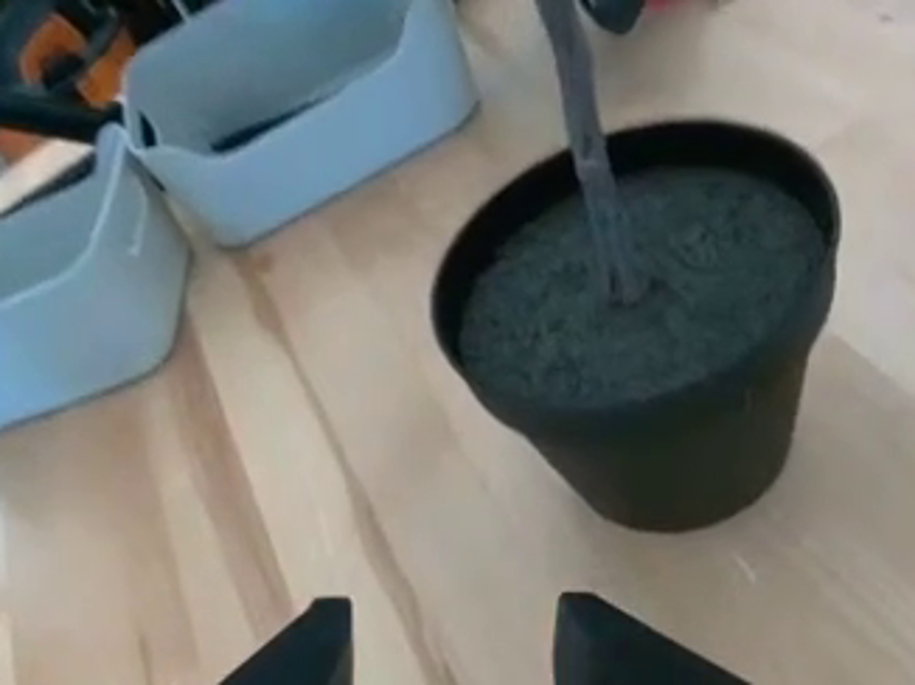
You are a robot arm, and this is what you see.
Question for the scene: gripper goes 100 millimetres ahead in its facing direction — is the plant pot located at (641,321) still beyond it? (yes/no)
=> yes
